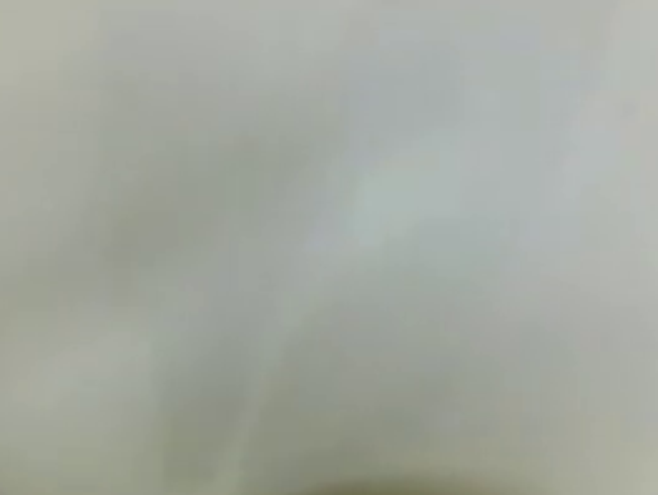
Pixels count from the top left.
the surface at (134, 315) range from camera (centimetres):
17.1
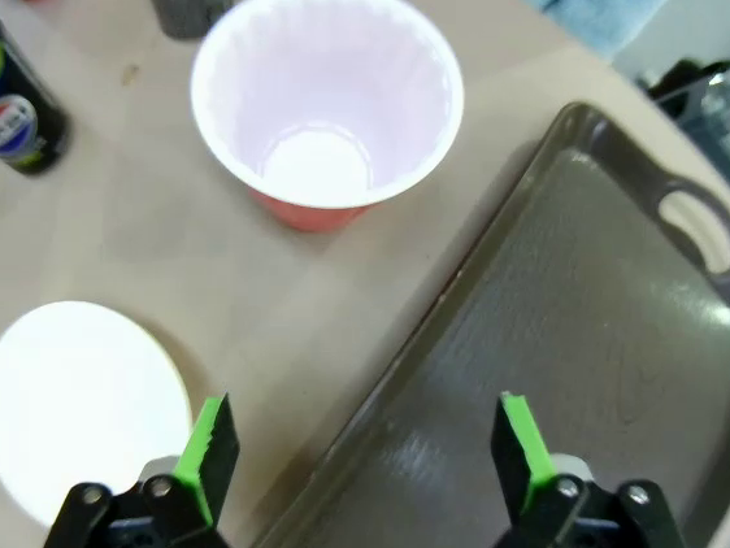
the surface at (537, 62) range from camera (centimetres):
29.7
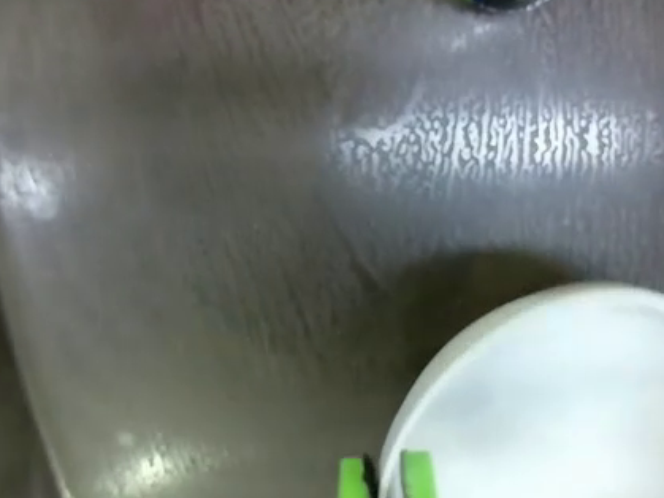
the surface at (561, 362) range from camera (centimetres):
15.2
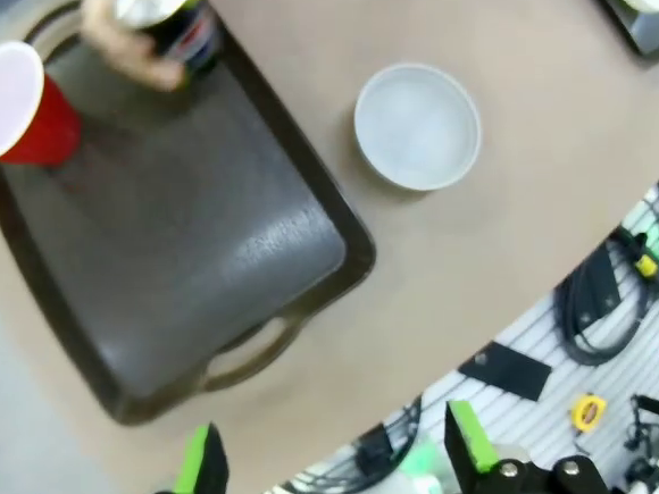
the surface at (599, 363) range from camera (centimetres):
63.9
